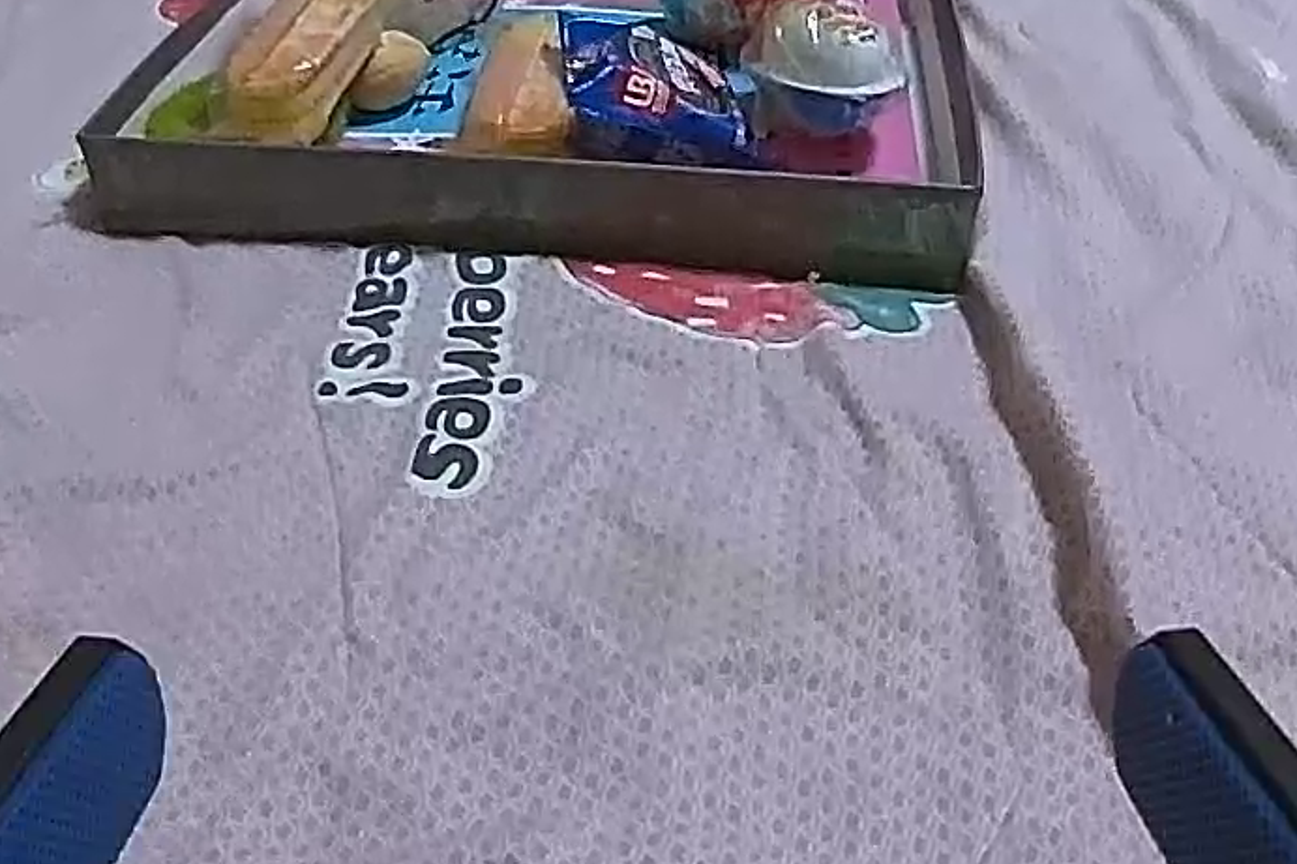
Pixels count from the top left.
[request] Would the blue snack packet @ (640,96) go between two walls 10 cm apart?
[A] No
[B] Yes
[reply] [B] Yes
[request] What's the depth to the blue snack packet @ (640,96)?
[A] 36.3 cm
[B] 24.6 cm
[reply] [A] 36.3 cm
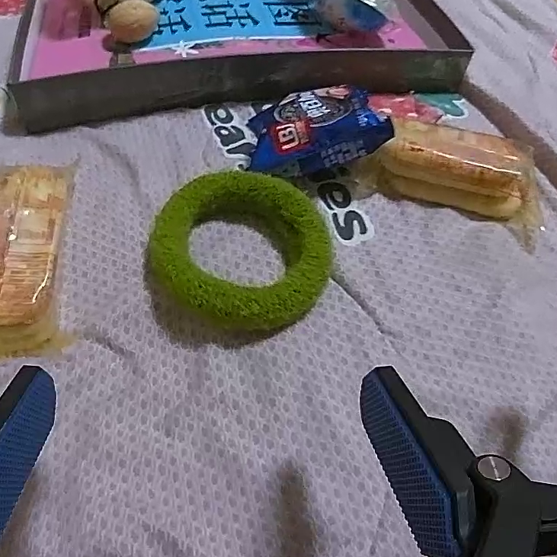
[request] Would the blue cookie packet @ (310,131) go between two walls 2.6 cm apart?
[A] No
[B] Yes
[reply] [A] No
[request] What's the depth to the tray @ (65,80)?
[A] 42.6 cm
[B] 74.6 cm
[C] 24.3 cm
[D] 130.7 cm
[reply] [C] 24.3 cm
